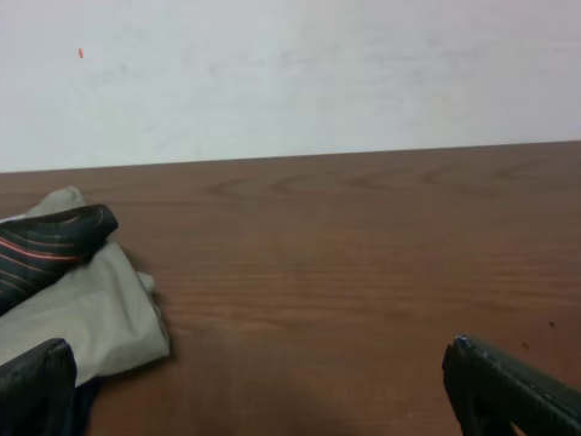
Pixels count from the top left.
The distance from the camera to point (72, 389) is 91 millimetres.
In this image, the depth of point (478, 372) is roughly 85 millimetres.
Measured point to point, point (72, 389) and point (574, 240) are 482 millimetres apart.
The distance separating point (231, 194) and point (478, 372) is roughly 451 millimetres.
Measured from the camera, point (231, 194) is 515 millimetres away.
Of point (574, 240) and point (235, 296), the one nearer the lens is point (235, 296).
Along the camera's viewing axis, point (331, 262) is 394 millimetres out.
